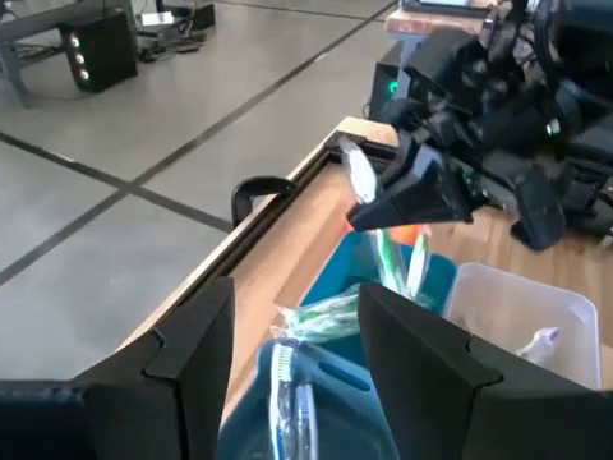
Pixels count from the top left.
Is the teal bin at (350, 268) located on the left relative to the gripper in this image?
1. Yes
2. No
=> 2.
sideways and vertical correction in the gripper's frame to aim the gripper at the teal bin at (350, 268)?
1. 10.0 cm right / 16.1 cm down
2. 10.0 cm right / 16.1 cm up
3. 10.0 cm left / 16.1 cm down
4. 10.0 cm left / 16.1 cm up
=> 1.
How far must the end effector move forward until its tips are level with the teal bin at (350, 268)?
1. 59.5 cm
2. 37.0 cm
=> 2.
